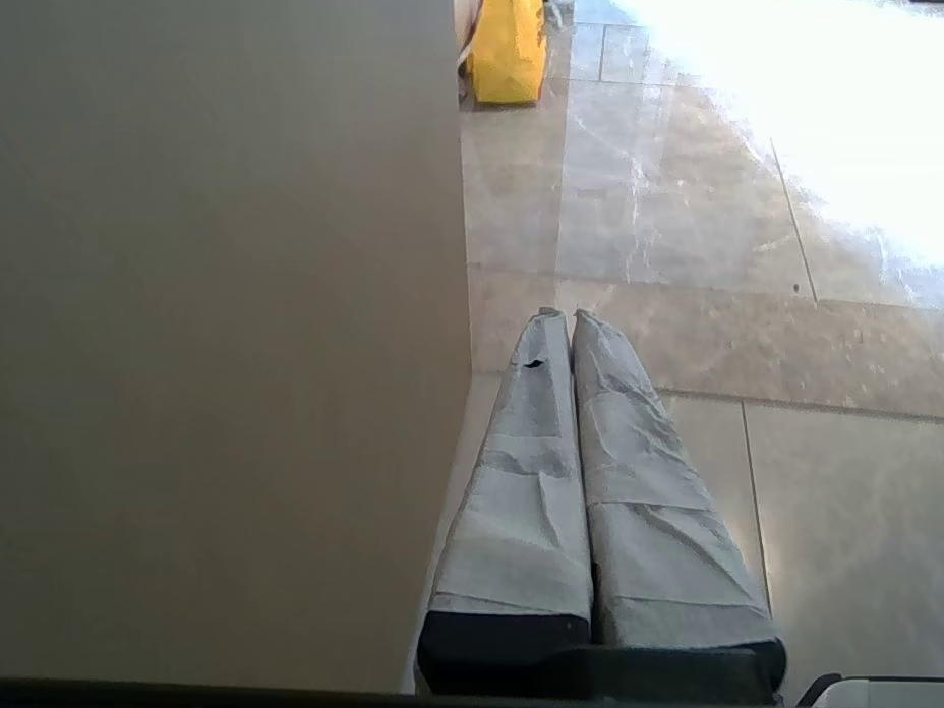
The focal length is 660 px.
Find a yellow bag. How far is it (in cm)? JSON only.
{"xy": [507, 58], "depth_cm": 154.3}
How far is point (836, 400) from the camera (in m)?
0.996
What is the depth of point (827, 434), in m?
0.953
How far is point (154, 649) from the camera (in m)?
0.262
